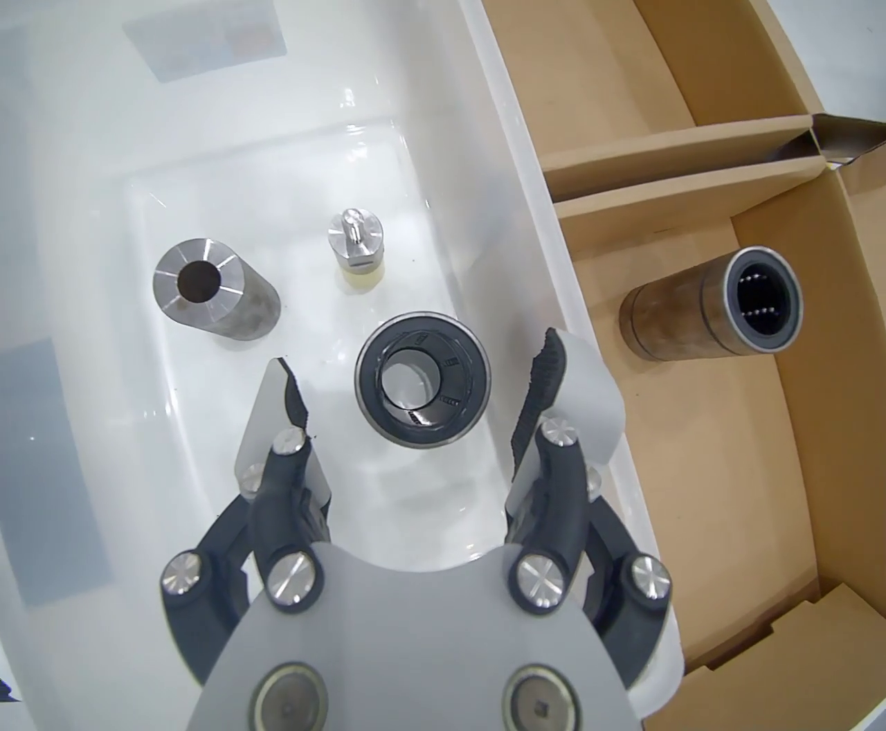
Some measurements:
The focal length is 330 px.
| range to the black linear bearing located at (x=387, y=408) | 12 cm |
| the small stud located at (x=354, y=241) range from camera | 15 cm |
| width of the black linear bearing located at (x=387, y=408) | 5 cm |
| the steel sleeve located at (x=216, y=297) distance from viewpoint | 14 cm |
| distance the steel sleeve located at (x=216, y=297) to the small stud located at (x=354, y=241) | 6 cm |
